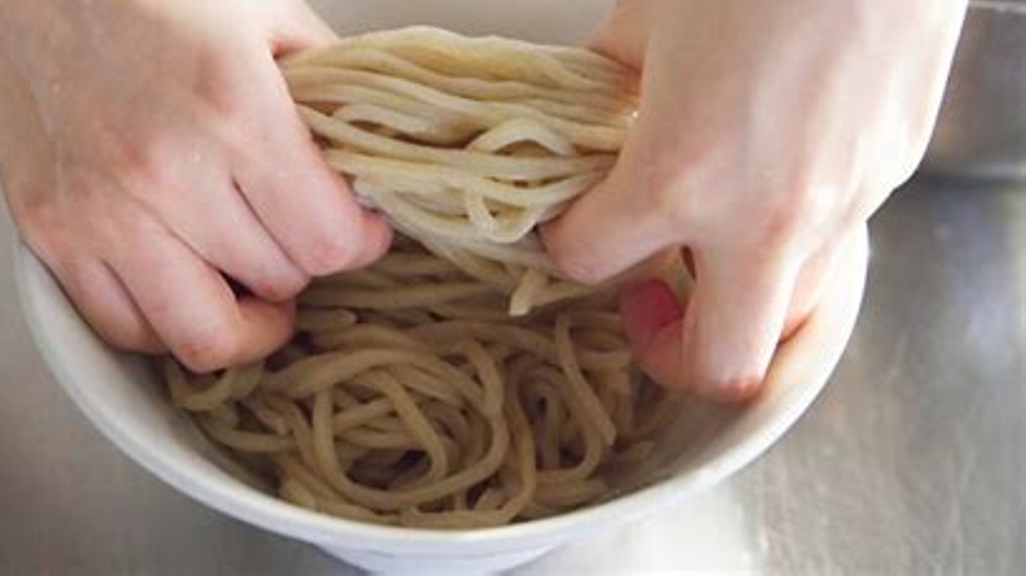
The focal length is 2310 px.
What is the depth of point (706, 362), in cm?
60.1
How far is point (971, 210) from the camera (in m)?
0.79
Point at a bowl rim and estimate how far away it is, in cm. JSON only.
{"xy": [400, 534], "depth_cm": 56.5}
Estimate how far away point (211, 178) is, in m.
0.59
